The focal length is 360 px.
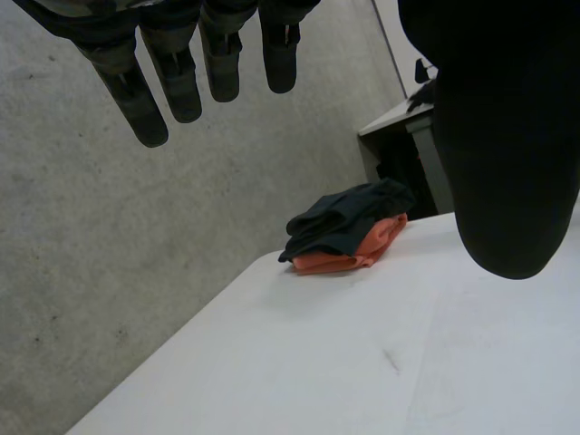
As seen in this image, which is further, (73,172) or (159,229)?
(159,229)

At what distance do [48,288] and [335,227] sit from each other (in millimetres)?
502

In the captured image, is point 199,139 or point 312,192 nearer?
point 199,139

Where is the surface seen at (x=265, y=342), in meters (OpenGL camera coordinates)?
(-0.039, -0.191, -0.557)

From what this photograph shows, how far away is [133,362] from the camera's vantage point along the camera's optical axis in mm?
680

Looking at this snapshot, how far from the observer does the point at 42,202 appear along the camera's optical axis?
614 millimetres

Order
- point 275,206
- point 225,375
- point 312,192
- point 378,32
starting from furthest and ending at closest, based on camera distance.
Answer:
point 378,32
point 312,192
point 275,206
point 225,375

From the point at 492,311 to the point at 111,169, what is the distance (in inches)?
28.09

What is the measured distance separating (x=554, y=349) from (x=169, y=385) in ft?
1.706

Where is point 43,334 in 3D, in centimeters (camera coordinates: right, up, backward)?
(-40.4, -18.7, -57.6)

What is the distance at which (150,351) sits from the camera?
0.713 m

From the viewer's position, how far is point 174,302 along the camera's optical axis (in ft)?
2.555

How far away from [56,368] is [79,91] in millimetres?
519

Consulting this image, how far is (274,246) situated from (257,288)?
1.002 feet

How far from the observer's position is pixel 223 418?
1.417ft

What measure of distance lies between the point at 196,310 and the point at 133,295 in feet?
0.513

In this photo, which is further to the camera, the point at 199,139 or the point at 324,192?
the point at 324,192

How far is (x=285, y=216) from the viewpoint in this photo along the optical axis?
3.820ft

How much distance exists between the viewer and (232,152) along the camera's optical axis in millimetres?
1026

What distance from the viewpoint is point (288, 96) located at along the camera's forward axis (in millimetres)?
1326

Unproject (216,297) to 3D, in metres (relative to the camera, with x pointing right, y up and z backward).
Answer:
(-0.182, -0.187, -0.864)

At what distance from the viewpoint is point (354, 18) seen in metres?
2.112

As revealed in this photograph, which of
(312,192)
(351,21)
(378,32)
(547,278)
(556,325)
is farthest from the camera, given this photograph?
(378,32)
